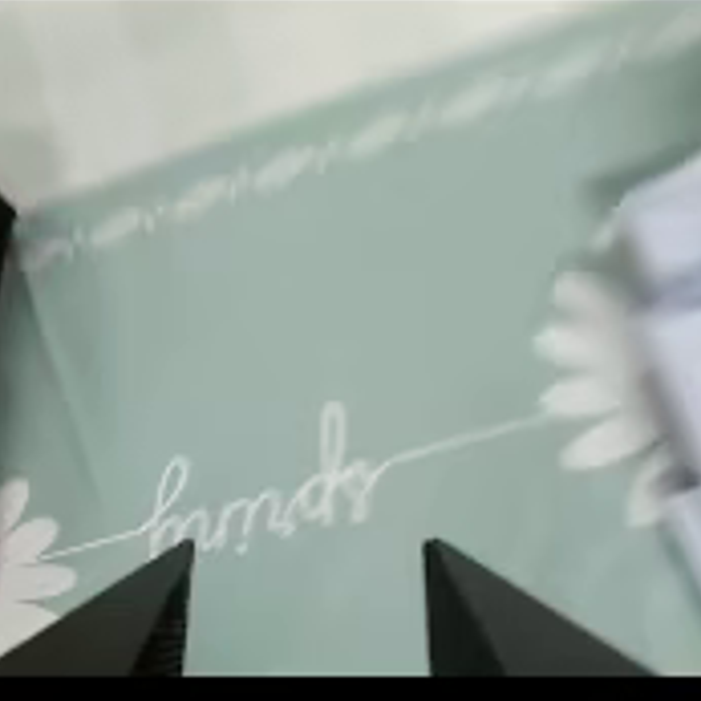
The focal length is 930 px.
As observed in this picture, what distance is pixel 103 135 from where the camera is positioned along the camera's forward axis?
0.368 metres

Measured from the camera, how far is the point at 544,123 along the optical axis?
334mm

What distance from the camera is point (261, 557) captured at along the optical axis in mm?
347

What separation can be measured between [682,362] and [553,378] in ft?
0.156

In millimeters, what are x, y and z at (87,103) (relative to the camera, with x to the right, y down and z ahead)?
(-105, -99, 370)

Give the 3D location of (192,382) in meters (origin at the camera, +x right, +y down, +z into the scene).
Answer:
(-0.061, 0.012, 0.355)

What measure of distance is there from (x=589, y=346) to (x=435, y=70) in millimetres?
114

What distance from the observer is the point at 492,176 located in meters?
0.336

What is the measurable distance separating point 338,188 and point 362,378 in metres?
0.071

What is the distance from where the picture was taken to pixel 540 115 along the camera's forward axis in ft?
1.096

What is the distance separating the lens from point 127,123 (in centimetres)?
36.6

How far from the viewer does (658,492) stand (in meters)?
0.321

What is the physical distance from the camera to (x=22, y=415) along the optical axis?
0.371 meters

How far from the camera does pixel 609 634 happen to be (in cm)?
32.6

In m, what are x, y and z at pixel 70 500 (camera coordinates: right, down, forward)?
(-0.112, 0.060, 0.365)

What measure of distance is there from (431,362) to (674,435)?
0.278ft

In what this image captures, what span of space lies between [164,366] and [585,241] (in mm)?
162

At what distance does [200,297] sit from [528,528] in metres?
0.149
